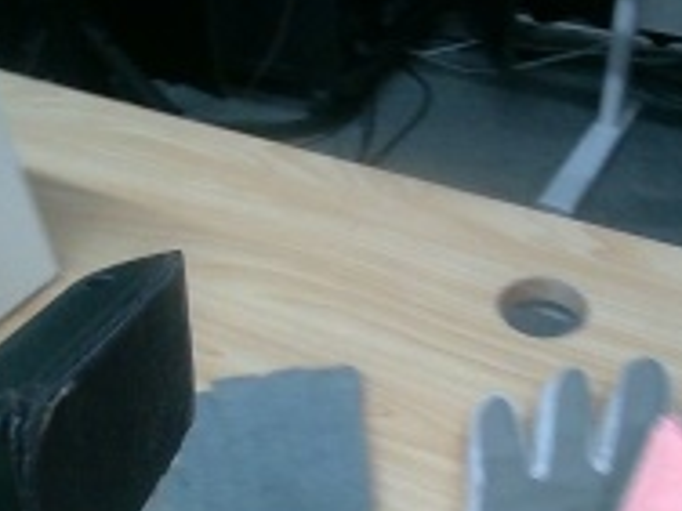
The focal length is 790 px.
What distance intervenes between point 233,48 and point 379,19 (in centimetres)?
35.6

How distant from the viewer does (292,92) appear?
1.820 meters

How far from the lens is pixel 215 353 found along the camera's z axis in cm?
42.1

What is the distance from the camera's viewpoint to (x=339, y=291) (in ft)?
1.477

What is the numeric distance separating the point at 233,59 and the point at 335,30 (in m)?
0.265

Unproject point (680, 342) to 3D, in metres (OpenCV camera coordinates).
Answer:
(0.179, 0.046, 0.398)

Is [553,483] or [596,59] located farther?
[596,59]

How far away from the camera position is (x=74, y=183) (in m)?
0.555

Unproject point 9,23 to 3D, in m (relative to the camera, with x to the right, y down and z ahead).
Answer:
(-0.672, -0.475, 1.696)

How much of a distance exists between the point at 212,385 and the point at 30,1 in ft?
4.643

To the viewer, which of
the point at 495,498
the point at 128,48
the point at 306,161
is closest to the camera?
the point at 495,498

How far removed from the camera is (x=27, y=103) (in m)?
0.652

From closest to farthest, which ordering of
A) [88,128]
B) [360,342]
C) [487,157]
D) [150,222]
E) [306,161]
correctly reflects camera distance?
1. [360,342]
2. [150,222]
3. [306,161]
4. [88,128]
5. [487,157]

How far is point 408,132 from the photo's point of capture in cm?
175.8

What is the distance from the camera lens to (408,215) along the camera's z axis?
504 mm

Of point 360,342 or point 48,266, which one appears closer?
point 360,342

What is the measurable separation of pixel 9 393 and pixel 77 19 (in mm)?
1610

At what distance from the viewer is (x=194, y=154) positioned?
578 mm

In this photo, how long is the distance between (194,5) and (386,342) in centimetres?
148.3

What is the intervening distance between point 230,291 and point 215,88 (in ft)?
4.777

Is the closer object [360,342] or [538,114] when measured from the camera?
[360,342]

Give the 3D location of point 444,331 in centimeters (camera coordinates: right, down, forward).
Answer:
(5.6, 4.1, 41.9)

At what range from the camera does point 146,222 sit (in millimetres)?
516
